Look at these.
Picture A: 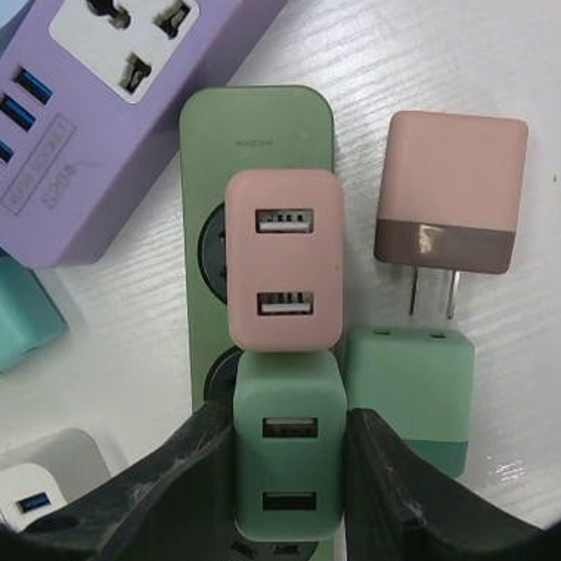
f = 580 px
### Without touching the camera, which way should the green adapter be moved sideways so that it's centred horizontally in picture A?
Left.

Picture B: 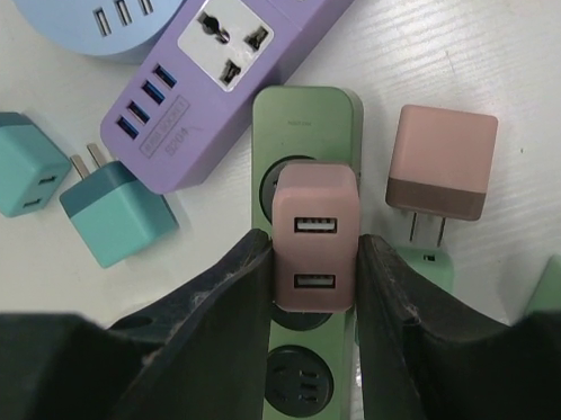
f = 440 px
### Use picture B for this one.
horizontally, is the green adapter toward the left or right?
Left.

